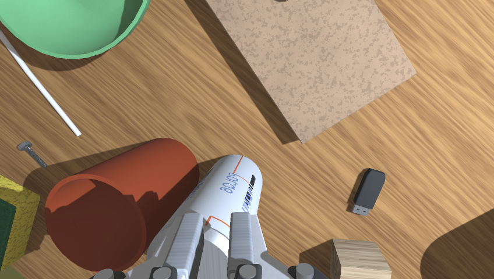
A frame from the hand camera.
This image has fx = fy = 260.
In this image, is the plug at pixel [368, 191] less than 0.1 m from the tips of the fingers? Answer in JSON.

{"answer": false}

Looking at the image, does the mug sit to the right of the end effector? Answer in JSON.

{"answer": false}

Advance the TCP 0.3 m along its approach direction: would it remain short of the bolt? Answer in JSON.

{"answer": false}

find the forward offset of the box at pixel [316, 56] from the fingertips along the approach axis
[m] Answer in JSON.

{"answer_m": 0.124}

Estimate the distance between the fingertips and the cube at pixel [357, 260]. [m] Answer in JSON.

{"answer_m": 0.183}

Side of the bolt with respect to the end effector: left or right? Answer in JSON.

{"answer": "left"}

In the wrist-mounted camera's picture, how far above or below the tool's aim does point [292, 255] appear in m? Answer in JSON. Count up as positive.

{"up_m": -0.127}

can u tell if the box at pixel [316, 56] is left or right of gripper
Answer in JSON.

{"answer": "right"}

